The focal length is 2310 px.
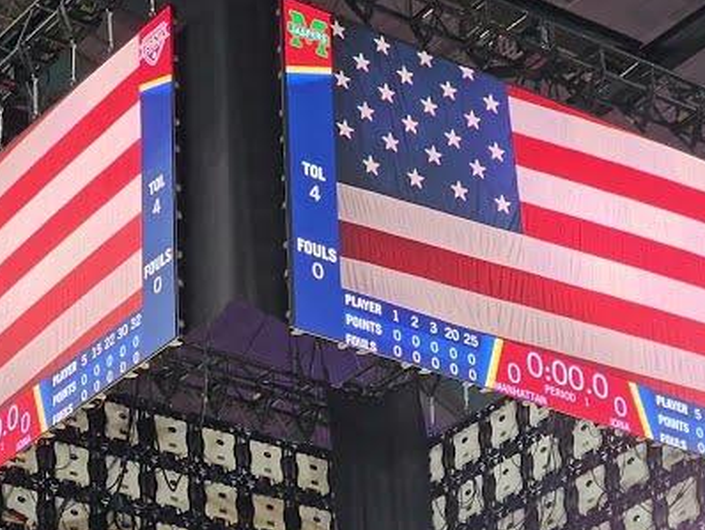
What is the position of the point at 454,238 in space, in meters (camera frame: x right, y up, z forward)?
(0.61, 0.16, 13.95)

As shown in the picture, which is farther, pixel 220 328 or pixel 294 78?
pixel 220 328

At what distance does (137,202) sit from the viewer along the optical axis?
13.5 meters

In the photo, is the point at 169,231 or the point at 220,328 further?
the point at 220,328

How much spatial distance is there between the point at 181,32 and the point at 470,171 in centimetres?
198

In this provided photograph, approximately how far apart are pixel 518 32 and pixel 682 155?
1.45 meters

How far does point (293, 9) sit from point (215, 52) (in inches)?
22.9

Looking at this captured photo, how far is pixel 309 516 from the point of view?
1716cm

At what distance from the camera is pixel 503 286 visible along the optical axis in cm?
1395

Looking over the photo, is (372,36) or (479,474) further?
(479,474)

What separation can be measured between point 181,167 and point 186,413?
12.4 ft

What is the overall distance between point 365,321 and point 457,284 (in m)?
0.88

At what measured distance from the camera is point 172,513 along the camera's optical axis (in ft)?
54.4

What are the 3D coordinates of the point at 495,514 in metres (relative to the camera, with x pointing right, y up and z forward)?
(1.06, -1.86, 17.21)

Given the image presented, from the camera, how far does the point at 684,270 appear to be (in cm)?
1505

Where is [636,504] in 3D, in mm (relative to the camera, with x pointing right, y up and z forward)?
(2028, -1707, 16546)

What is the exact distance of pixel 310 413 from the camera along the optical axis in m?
17.8

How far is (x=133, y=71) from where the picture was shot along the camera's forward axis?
14.0m

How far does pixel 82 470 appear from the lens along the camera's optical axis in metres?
16.3

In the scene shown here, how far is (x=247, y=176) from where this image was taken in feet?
43.2

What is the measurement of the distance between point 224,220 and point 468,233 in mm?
1786
